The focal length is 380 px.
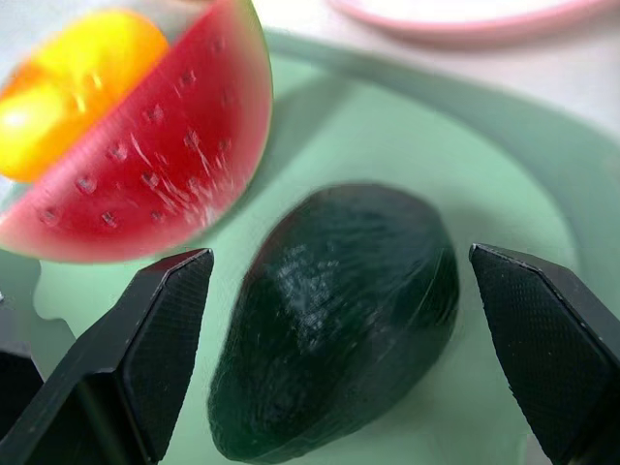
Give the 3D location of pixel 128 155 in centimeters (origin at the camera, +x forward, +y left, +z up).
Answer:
(12.2, 5.7, 2.5)

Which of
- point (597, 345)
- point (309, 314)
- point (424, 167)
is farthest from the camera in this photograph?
point (424, 167)

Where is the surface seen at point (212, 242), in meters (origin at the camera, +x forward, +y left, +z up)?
(0.171, 0.041, -0.005)

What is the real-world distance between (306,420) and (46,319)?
0.160m

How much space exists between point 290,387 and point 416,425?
39 mm

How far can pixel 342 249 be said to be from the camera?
9.1cm

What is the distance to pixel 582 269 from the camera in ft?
0.374

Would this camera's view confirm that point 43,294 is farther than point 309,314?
Yes

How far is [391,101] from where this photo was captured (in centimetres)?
16.8

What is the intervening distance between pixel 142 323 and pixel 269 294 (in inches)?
1.33

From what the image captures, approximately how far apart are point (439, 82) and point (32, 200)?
159 mm

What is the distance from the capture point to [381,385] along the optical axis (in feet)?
0.301

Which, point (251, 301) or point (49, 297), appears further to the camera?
point (49, 297)

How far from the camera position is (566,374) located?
67 mm

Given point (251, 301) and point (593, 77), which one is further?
point (593, 77)

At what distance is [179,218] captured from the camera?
0.148 metres

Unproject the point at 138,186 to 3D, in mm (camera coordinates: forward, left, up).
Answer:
(129, 56, 15)

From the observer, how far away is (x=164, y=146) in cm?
12.8

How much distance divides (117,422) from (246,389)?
0.110 feet

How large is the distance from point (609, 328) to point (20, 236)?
0.154m

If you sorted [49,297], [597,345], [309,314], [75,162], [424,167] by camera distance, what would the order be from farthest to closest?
[49,297] > [424,167] > [75,162] > [309,314] > [597,345]

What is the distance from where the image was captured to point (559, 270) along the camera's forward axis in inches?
3.00

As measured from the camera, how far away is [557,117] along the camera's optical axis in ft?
0.452
